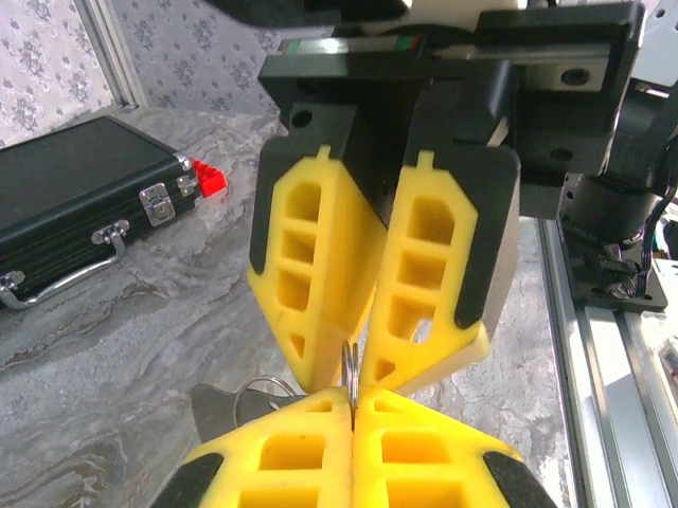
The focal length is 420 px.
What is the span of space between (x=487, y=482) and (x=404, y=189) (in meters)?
0.062

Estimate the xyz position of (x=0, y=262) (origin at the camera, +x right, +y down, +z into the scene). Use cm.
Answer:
(-28.2, 0.7, 33.7)

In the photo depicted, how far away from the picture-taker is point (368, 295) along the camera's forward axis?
0.132 m

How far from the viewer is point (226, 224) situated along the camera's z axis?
0.449m

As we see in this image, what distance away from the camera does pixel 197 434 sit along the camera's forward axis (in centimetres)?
27.4

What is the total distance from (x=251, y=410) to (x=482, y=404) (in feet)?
0.516

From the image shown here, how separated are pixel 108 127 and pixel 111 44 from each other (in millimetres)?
353

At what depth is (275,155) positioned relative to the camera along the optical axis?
0.371 feet

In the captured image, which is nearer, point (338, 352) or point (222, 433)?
point (338, 352)

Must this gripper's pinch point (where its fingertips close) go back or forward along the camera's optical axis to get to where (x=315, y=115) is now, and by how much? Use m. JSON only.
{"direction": "forward", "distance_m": 0.021}

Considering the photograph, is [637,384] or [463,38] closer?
[463,38]

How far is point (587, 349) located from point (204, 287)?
1.049 feet

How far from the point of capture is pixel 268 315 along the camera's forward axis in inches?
4.49

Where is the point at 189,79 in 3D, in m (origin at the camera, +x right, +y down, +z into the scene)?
(-0.287, -0.324, 0.765)

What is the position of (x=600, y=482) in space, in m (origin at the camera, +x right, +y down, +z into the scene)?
(0.151, 0.134, 0.242)

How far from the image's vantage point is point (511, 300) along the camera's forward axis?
350mm

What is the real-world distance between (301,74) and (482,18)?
0.156 feet

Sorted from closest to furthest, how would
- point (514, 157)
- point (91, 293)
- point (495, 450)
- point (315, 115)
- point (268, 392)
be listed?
point (495, 450)
point (514, 157)
point (315, 115)
point (268, 392)
point (91, 293)

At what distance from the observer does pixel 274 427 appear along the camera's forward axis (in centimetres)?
7.3

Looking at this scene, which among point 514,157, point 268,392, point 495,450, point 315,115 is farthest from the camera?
point 268,392

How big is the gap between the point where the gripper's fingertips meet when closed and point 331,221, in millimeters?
45

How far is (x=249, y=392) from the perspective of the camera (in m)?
0.289

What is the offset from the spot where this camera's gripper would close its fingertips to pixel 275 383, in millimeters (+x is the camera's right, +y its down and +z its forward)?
(-50, 57, 204)

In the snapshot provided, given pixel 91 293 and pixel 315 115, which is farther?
pixel 91 293

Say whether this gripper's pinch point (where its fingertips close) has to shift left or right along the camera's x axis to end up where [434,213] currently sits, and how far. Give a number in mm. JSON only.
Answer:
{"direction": "right", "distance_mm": 20}

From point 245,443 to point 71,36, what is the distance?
85.7cm

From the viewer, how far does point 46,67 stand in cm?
65.3
